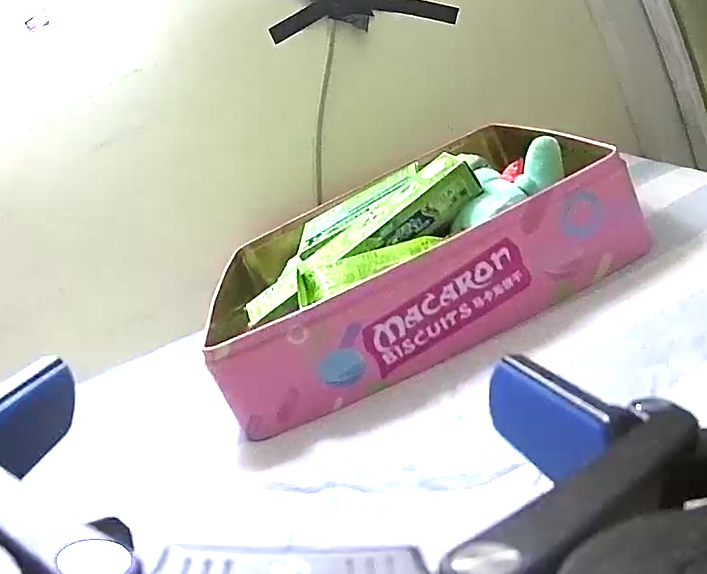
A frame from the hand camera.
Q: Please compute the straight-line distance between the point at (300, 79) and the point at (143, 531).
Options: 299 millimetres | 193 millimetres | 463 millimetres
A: 463 millimetres
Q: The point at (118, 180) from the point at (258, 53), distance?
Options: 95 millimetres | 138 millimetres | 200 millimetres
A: 200 millimetres
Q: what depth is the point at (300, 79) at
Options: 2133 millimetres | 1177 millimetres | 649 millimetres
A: 649 millimetres
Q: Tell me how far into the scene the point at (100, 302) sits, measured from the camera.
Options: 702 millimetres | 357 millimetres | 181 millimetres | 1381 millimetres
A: 702 millimetres
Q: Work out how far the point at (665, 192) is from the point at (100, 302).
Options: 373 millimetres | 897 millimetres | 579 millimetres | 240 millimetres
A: 579 millimetres
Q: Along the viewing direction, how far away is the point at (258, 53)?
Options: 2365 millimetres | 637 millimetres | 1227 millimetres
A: 637 millimetres
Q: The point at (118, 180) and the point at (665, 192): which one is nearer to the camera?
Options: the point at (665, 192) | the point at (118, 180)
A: the point at (665, 192)
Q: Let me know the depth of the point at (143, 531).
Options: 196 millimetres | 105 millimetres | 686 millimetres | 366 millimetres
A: 366 millimetres
